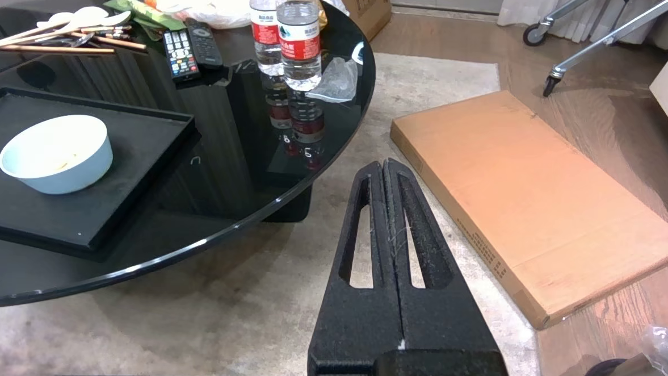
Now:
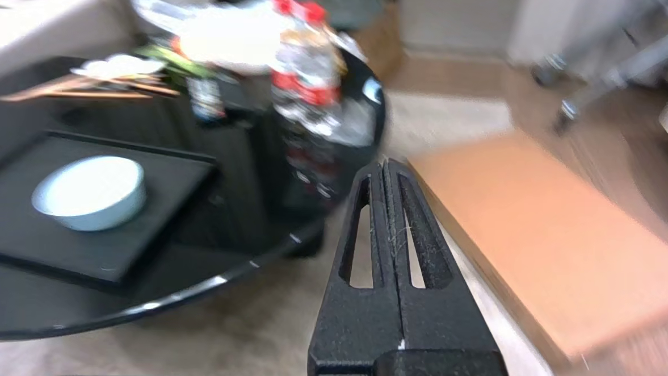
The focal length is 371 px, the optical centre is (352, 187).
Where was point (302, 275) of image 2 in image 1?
[288, 239]
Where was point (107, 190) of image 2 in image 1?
[74, 151]
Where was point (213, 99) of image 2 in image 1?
[185, 54]
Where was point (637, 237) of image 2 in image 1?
[619, 198]
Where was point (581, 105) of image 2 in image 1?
[569, 66]
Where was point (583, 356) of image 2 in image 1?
[563, 315]
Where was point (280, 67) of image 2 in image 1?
[258, 18]
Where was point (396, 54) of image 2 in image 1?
[384, 13]
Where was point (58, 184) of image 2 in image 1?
[22, 144]
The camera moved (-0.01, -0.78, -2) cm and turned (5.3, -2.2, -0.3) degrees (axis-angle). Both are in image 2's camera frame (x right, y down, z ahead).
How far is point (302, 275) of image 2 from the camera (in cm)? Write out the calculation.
Same point in image 1: (288, 239)
Lens distortion: small
Corrected for the turn = (288, 239) rotated by (-5.3, 2.2, 0.3) degrees = (301, 274)
Shift in x = 301 - 302 = -1 px, too small to triangulate
Depth ~ 97.6 cm
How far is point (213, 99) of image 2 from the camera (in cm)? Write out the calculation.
Same point in image 1: (185, 54)
Lens distortion: small
Corrected for the turn = (185, 54) rotated by (-5.3, 2.2, 0.3) degrees = (207, 93)
Shift in x = 207 - 213 = -6 px, too small to triangulate
Depth ~ 74.5 cm
